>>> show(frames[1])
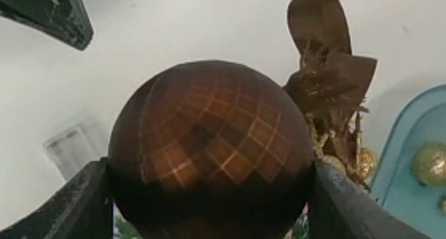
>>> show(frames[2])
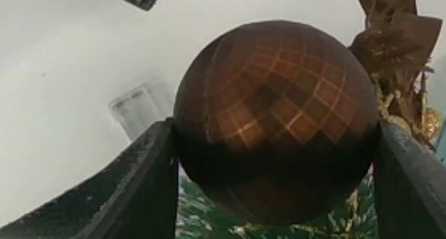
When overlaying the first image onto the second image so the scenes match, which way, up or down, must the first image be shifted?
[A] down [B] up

[B] up

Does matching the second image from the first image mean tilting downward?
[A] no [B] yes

[B] yes

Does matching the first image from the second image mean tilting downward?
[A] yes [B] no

[B] no

